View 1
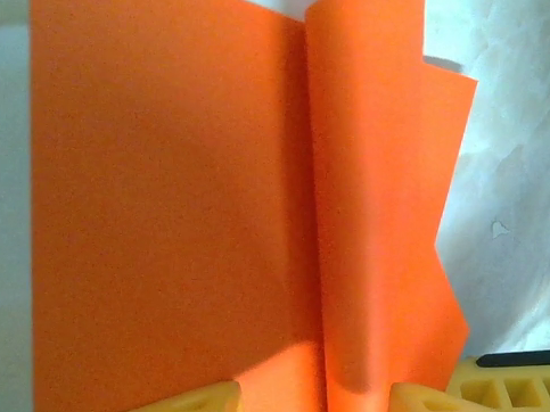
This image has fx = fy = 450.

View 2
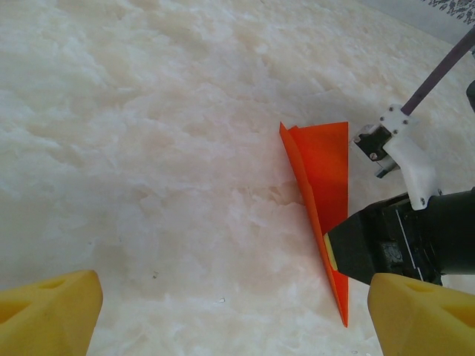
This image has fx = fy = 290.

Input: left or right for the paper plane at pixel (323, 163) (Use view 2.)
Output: right
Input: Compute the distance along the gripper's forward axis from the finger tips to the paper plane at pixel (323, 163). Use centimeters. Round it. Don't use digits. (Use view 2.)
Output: twenty-two centimetres
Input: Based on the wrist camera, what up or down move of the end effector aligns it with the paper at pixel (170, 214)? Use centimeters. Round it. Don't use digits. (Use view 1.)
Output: four centimetres up
